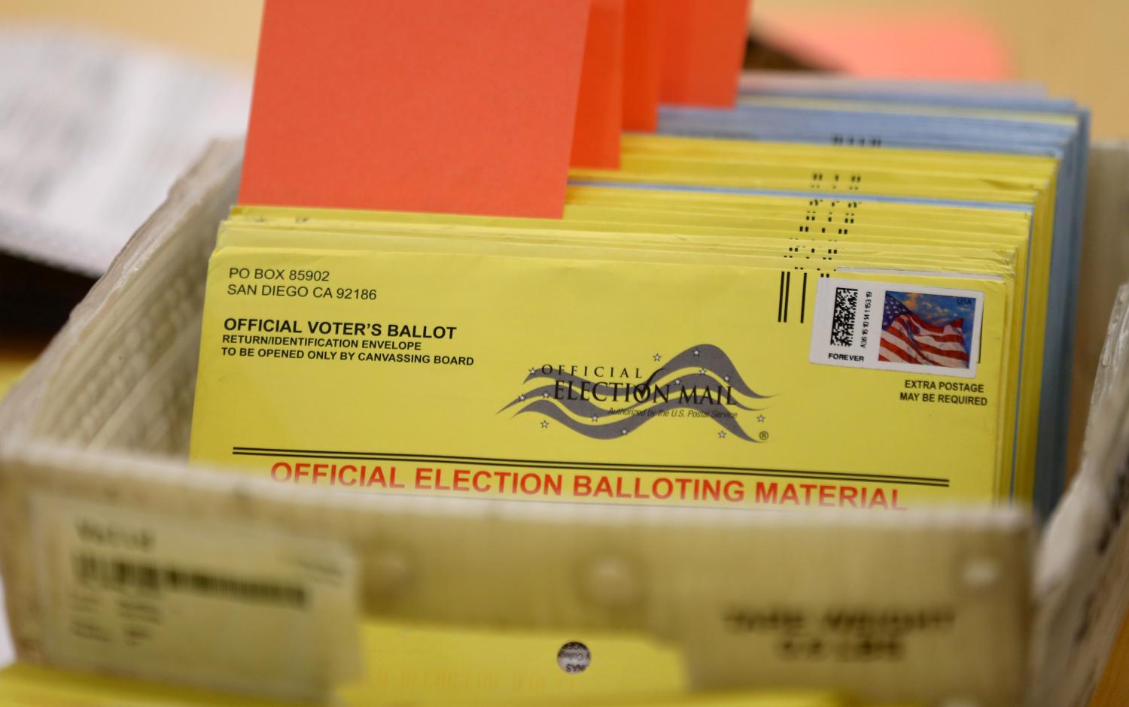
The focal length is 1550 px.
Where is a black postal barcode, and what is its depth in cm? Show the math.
Location: (183, 581)
Opposite edges: (74, 567), (307, 596)
Apparent size = √((307 - 74)² + (596 - 567)²) = 235 px
Actual size ≈ 5.9 cm
Depth = focal length · actual size / apparent size = 1550 · 5.9 / 235 = 38.9 cm
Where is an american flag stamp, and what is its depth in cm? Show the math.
Location: (896, 327)
Opposite edges: (813, 320), (978, 334)
Apparent size = √((978 - 813)² + (334 - 320)²) = 166 px
Actual size ≈ 5.1 cm
Depth = focal length · actual size / apparent size = 1550 · 5.1 / 166 = 47.6 cm
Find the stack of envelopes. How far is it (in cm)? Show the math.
Location: (680, 318)
Opposite edges: (199, 379), (1072, 264)
Apparent size = √((1072 - 199)² + (379 - 264)²) = 881 px
Actual size ≈ 27.6 cm
Depth = focal length · actual size / apparent size = 1550 · 27.6 / 881 = 48.6 cm
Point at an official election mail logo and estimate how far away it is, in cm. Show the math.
Location: (643, 395)
Opposite edges: (499, 411), (770, 395)
Apparent size = √((770 - 499)² + (411 - 395)²) = 271 px
Actual size ≈ 8.4 cm
Depth = focal length · actual size / apparent size = 1550 · 8.4 / 271 = 48.0 cm
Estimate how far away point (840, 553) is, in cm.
37.8
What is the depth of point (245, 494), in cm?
38.0
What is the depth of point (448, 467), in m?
0.48
